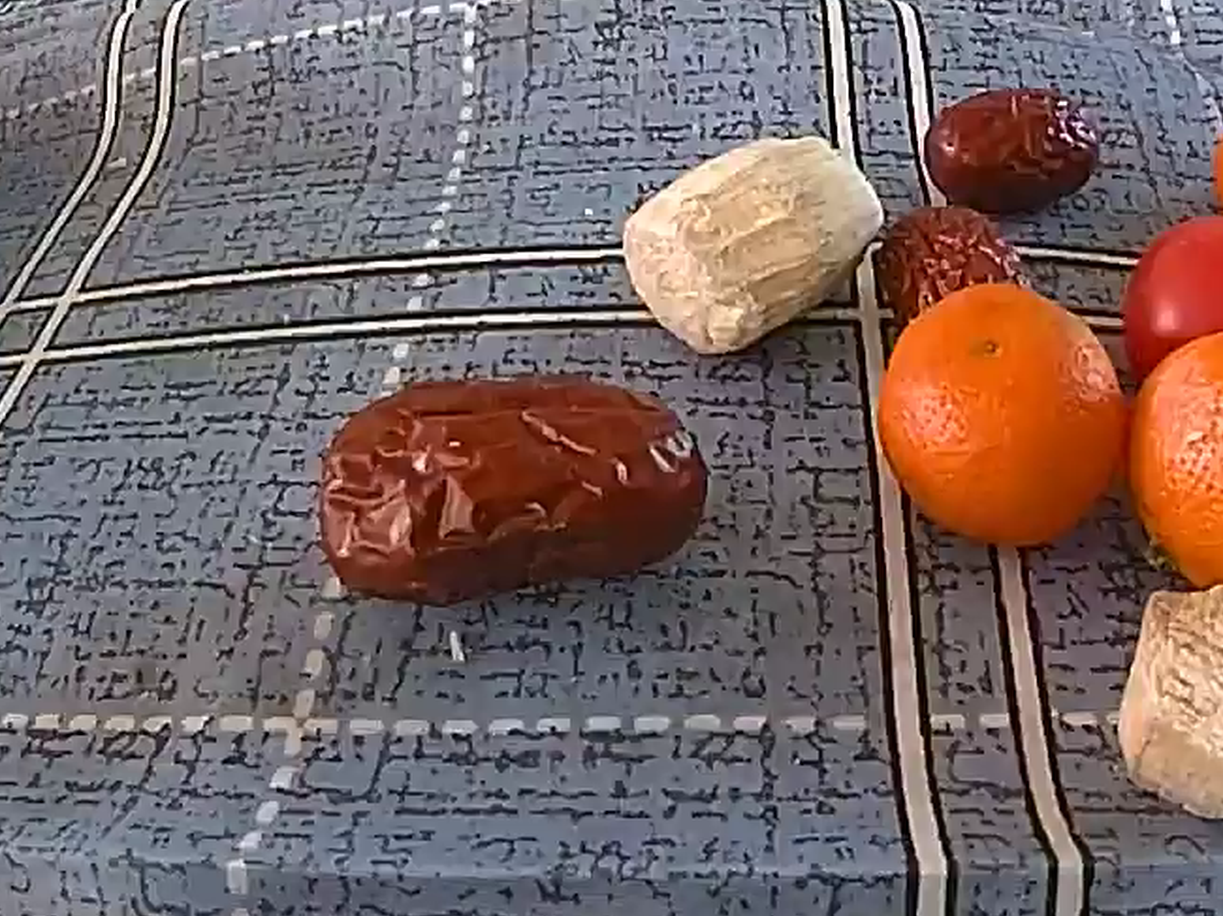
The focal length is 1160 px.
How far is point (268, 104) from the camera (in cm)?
21.1
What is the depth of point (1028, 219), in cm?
18.9
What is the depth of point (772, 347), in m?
0.171
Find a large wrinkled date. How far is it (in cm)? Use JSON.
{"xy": [461, 486], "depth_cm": 12.3}
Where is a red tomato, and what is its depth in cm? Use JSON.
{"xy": [1214, 273], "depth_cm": 14.8}
